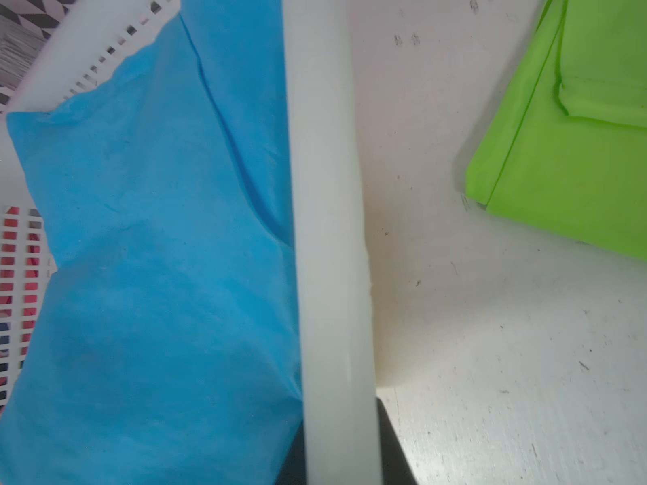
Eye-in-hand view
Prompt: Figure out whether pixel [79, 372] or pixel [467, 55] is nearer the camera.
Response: pixel [79, 372]

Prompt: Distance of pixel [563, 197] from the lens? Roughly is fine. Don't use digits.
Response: fourteen centimetres

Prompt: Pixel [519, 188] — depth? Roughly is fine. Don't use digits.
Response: fifteen centimetres

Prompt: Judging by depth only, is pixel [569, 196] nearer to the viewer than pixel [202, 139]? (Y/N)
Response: N

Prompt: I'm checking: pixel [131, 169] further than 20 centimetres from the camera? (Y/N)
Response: N

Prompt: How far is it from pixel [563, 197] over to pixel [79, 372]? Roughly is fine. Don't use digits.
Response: twenty-five centimetres

